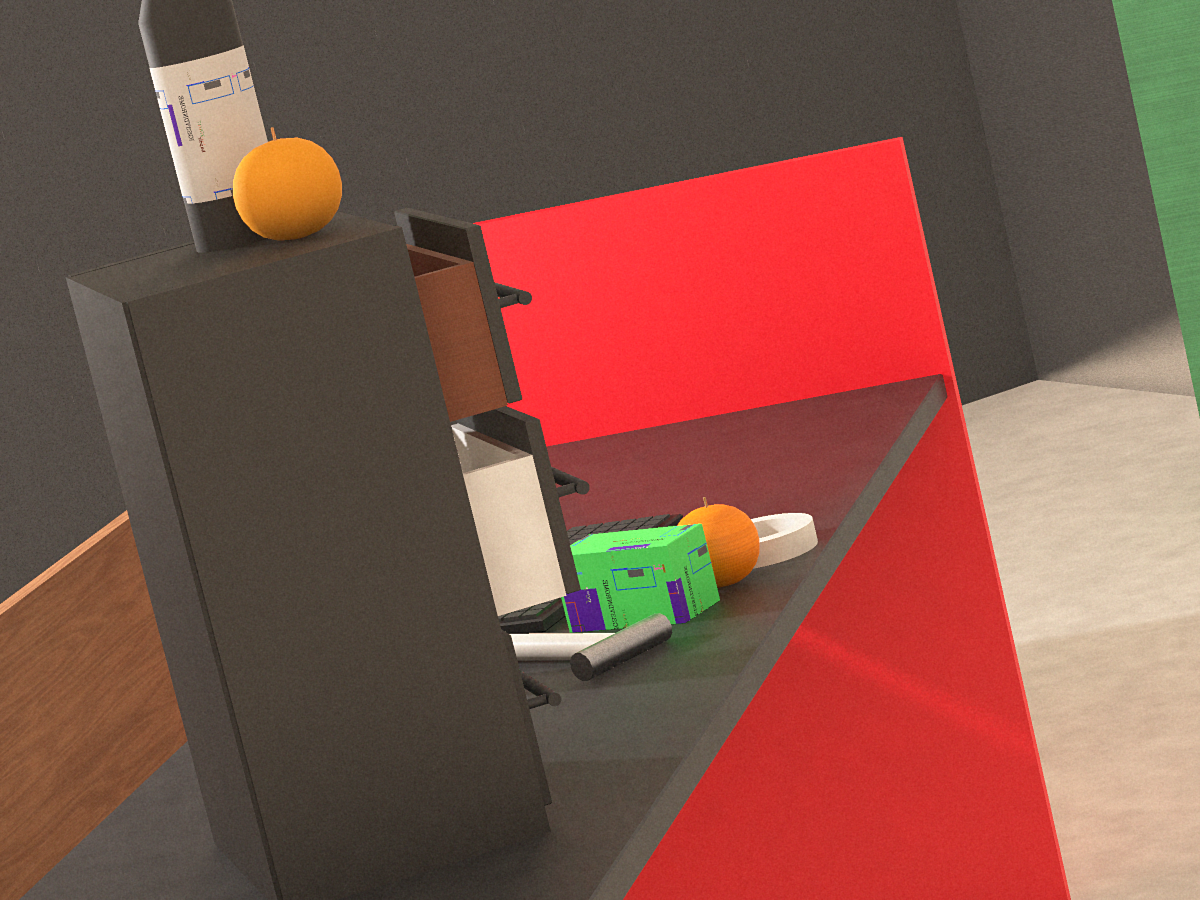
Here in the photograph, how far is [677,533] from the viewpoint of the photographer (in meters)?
3.697

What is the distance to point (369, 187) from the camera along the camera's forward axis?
7.110 m

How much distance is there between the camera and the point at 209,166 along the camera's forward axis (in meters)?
3.134

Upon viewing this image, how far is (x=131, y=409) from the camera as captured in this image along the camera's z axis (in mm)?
3075

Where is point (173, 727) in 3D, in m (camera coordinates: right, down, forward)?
(-0.449, 0.292, 4.207)

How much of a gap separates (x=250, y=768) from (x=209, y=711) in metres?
0.105

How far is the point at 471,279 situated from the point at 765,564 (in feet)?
2.745

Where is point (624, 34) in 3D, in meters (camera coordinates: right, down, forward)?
(0.045, -0.759, 7.304)

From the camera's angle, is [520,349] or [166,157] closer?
[520,349]

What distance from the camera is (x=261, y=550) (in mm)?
3018

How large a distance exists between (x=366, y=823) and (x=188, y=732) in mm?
263

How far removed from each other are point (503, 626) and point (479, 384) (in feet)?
2.427

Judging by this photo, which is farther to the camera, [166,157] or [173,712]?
[166,157]

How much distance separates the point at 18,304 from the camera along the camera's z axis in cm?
684.8

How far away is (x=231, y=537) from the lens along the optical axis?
3.010 m

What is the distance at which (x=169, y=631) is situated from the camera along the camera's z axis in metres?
3.213

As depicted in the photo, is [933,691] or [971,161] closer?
[933,691]

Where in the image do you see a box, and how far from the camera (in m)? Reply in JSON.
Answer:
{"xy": [640, 578], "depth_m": 3.685}
